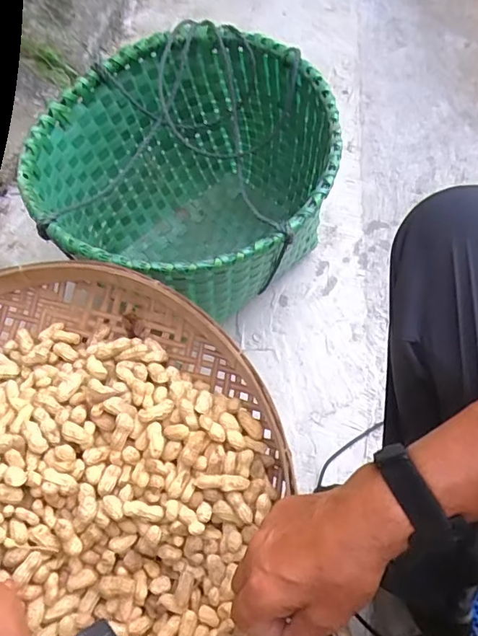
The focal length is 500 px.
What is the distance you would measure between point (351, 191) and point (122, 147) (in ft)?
1.497

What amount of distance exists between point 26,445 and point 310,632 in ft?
0.957

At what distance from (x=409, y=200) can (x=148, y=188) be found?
1.700ft

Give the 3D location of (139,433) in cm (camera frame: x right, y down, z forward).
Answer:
(-9.5, 11.1, 48.2)

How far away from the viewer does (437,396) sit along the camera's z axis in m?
0.407

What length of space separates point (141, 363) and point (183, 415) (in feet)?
0.254

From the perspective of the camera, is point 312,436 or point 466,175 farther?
point 466,175

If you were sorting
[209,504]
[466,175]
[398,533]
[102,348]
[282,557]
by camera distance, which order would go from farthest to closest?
[466,175], [102,348], [209,504], [282,557], [398,533]

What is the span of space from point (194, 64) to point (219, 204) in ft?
0.876

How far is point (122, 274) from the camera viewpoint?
541 millimetres

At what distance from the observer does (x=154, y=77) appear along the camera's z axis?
2.728 feet

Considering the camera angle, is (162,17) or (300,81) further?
(162,17)

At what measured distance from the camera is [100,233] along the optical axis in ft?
3.044

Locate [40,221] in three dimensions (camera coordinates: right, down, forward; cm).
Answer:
(-25.6, -12.4, 64.8)

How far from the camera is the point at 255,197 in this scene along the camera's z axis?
1.021 m

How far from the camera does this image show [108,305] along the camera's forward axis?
1.910ft

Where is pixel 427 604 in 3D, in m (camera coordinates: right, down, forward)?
(0.194, 0.294, 0.515)

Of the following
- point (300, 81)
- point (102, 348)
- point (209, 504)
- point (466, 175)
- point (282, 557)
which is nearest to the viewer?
point (282, 557)

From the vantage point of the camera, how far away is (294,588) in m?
0.321

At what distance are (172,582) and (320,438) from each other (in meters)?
0.377

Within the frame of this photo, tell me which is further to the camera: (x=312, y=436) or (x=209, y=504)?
(x=312, y=436)

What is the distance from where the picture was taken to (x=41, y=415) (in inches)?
19.06

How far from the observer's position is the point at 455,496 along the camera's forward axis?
296 millimetres
